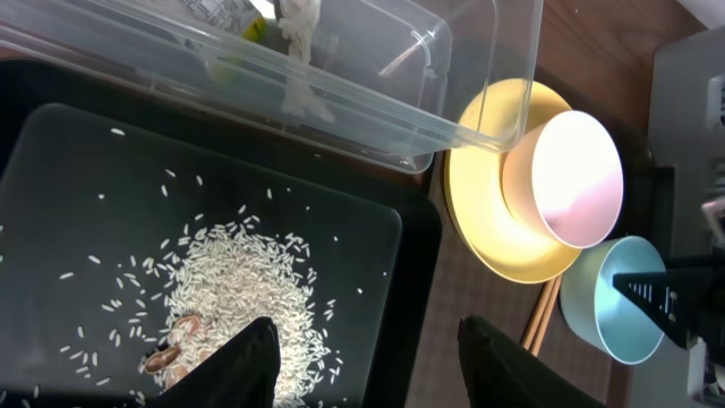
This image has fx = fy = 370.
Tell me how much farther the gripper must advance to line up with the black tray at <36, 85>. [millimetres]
approximately 127 millimeters

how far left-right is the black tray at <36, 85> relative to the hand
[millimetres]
171 millimeters left

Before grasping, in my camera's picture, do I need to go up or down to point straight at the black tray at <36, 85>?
up

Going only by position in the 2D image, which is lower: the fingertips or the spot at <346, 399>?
the spot at <346, 399>

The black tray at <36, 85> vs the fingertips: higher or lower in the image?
higher

